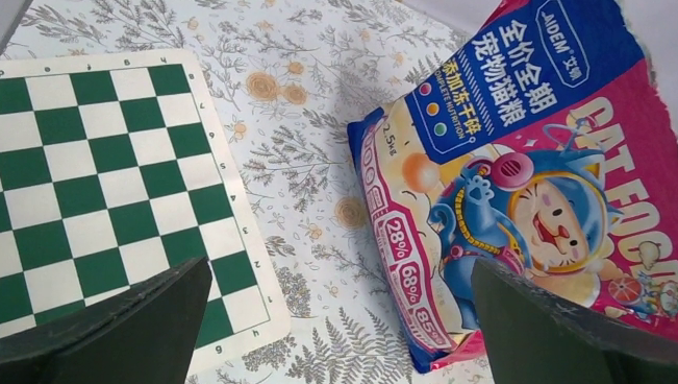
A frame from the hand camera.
Q: Does the surface at <319, 349> sit beyond the 100 centimeters mark from the camera? Reply YES or NO.
A: NO
Q: From the camera's point of view, which is nearer: the surface at <153, 122> or the surface at <662, 183>?
A: surface at <662, 183>
Q: Is the surface at <216, 190> more than 80 centimeters from where the picture was taken? Reply YES or NO.
A: NO
Q: If I'm looking through this camera, how far away is the surface at <319, 56> (centimeters)? Just the number.
A: 59.2
